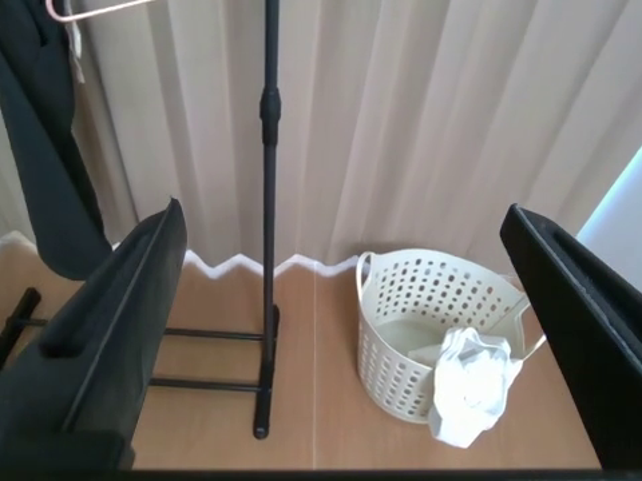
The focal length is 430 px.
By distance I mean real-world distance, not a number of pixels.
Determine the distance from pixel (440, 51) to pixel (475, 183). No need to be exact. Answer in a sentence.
Measured in 3D, the distance from pixel (440, 51) to pixel (475, 183) is 0.4 meters.

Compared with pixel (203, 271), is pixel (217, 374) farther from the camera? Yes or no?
No.

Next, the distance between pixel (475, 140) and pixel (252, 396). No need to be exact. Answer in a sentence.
As the crow flies, pixel (475, 140) to pixel (252, 396) is 0.9 meters.

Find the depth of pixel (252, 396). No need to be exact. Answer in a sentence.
The distance between the lens and pixel (252, 396) is 1.2 meters.

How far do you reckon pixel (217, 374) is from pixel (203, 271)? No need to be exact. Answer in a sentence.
Taking depth into account, pixel (217, 374) and pixel (203, 271) are 0.4 meters apart.

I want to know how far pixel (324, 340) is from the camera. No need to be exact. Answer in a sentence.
The depth of pixel (324, 340) is 1.3 meters.

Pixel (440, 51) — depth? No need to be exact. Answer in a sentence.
From the lens, pixel (440, 51) is about 1.0 meters away.

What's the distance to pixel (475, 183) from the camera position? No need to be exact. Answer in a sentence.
The distance from the camera to pixel (475, 183) is 1.3 meters.

